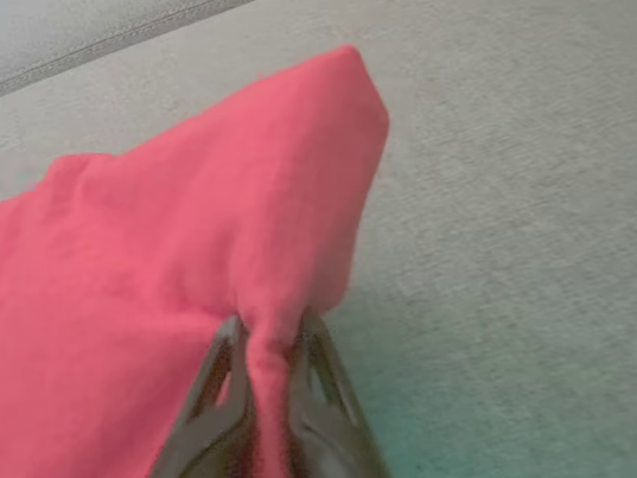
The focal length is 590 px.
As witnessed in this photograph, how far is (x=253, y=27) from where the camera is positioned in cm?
35.7

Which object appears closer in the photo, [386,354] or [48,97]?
[386,354]

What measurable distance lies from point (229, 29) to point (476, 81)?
174mm

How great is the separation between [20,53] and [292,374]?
1.878 feet

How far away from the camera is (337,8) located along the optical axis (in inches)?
13.81

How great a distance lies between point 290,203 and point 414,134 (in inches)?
5.62

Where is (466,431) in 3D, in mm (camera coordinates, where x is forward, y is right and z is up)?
(144, 36, -47)

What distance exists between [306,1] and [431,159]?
7.80 inches

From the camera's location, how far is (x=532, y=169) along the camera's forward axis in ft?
0.683

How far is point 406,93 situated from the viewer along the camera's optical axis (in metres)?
0.258

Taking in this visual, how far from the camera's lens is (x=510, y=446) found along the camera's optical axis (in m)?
0.140

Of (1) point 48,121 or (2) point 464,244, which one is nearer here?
(2) point 464,244

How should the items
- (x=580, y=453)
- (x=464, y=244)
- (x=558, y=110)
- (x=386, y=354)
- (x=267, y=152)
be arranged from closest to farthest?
(x=267, y=152), (x=580, y=453), (x=386, y=354), (x=464, y=244), (x=558, y=110)

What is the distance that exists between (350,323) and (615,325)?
6.9 cm

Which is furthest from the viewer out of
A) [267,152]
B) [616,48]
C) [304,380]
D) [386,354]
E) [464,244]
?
[616,48]

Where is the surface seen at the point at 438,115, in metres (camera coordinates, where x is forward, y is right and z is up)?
(0.240, 0.047, 0.048)

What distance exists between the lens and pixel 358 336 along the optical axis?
0.552 feet

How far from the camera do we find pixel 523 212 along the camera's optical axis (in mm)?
193

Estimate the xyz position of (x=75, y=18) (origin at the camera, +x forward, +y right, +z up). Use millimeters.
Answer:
(559, -233, 212)

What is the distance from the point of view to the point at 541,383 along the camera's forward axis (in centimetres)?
15.0

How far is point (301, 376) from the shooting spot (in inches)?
3.32

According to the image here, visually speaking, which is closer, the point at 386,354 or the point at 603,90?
the point at 386,354

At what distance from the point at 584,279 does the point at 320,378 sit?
111 millimetres
